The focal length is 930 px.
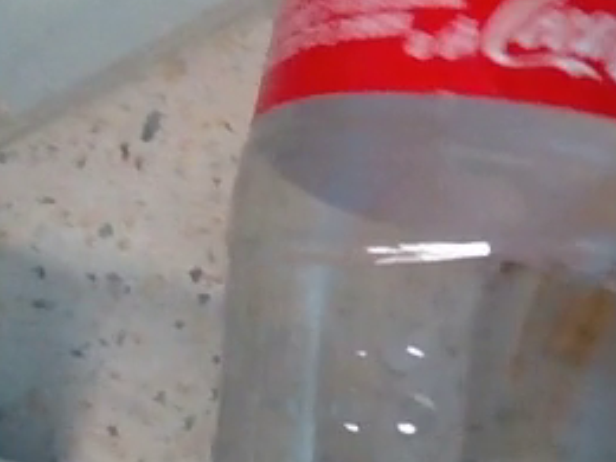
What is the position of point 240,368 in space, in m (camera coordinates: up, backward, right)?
(-0.013, -0.090, -0.006)

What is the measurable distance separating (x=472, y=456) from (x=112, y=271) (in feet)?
0.34

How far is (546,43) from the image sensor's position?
0.233 ft

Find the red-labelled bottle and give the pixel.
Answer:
(520, 434)

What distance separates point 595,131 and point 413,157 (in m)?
0.01

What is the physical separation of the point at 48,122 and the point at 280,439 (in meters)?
0.11

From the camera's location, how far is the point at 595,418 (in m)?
0.08

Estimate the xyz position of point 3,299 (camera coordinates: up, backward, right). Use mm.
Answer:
(-13, -178, -55)

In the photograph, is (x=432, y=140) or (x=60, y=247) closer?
(x=432, y=140)

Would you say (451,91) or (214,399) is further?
(214,399)

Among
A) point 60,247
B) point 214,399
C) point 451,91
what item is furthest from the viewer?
point 60,247

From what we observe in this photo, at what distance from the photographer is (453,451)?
0.08 metres

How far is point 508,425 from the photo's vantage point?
0.250 feet

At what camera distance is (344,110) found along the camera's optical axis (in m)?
0.08

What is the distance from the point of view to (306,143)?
0.08 m

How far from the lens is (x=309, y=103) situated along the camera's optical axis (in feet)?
0.27

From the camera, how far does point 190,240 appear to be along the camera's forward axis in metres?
0.16

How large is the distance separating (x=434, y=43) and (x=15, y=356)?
122mm
